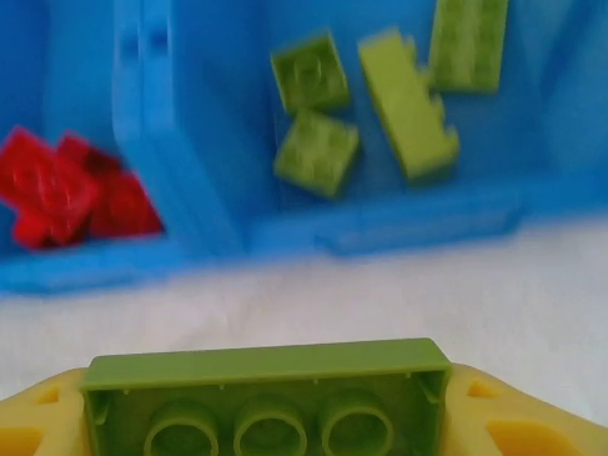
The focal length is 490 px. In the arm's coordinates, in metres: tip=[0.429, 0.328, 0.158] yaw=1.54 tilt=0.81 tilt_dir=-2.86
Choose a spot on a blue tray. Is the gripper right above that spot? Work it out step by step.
Blue tray: at (125, 30)
Spot straight below the gripper: (264, 401)
Error right in the picture ≈ -0.056 m
Error up in the picture ≈ 0.115 m
Picture right, in the arm's axes = (cos(yaw), sin(yaw)) = (cos(1.54), sin(1.54)) = (0.031, 1.000)
Picture up, in the arm's axes = (-sin(yaw), cos(yaw)) = (-1.000, 0.031)
Move = error right × picture right + error up × picture up = -0.056 × (0.031, 1.000) + 0.115 × (-1.000, 0.031) = (-0.117, -0.052) m
New position = tip + move = (0.429, 0.328) + (-0.117, -0.052) = (0.312, 0.276) m
Length of the move = √((-0.117)² + (-0.052)²) = 0.128 m
Lined up (within 0.02 m)? 0.128 ≥ 0.02, so no
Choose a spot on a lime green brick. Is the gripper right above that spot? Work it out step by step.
Lime green brick: at (468, 34)
Spot straight below the gripper: (264, 401)
Error right in the picture ≈ 0.064 m
Error up in the picture ≈ 0.154 m
Picture right, in the arm's axes = (cos(yaw), sin(yaw)) = (cos(1.54), sin(1.54)) = (0.031, 1.000)
Picture up, in the arm's axes = (-sin(yaw), cos(yaw)) = (-1.000, 0.031)
Move = error right × picture right + error up × picture up = 0.064 × (0.031, 1.000) + 0.154 × (-1.000, 0.031) = (-0.152, 0.069) m
New position = tip + move = (0.429, 0.328) + (-0.152, 0.069) = (0.277, 0.397) m
Length of the move = √((-0.152)² + 0.069²) = 0.167 m
Lined up (within 0.02 m)? 0.167 ≥ 0.02, so no
